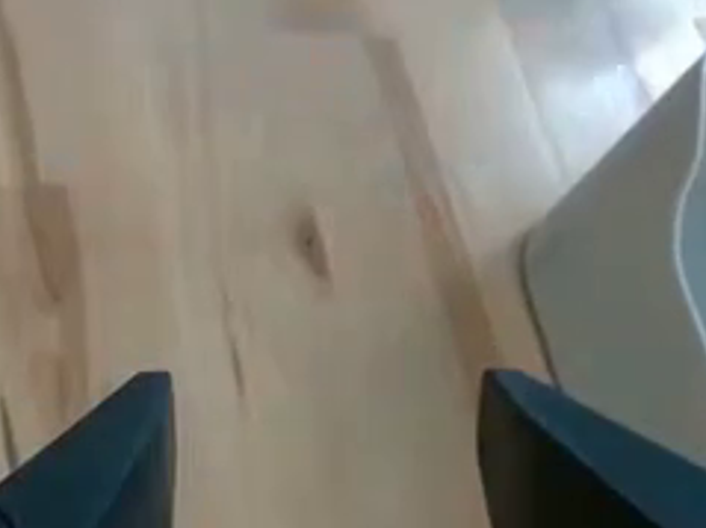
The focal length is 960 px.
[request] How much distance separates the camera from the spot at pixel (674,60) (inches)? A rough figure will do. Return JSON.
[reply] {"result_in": 14}
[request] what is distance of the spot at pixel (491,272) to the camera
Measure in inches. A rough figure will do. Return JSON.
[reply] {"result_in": 11}
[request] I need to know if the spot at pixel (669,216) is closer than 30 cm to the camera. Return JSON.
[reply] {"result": true}
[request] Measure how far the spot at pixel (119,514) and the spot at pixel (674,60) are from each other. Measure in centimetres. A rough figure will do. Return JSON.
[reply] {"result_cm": 32}
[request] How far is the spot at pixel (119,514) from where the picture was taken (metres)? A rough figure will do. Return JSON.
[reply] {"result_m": 0.07}
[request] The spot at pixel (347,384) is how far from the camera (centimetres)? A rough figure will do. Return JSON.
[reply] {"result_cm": 24}
